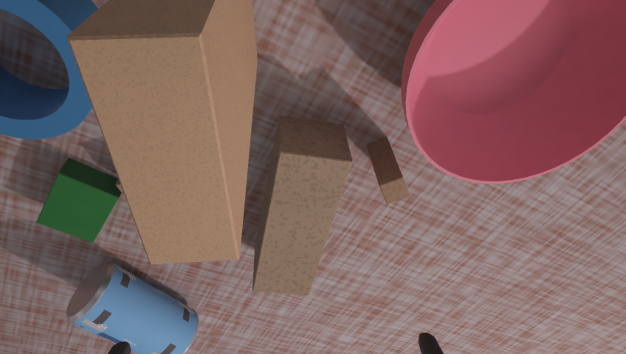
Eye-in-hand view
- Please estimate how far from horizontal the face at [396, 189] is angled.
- 0°
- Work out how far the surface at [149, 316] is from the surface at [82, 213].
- 129 millimeters
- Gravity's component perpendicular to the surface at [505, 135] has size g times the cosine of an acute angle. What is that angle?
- 49°
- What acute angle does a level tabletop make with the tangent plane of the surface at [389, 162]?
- 90°
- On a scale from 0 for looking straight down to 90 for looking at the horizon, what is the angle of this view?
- 38°
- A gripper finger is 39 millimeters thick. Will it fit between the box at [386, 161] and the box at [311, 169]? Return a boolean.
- False
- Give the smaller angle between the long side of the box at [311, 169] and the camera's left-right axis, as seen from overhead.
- 78°
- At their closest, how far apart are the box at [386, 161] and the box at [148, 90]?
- 121 millimeters
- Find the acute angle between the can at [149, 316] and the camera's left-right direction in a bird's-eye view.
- 53°
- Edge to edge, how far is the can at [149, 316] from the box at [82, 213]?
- 37 millimeters
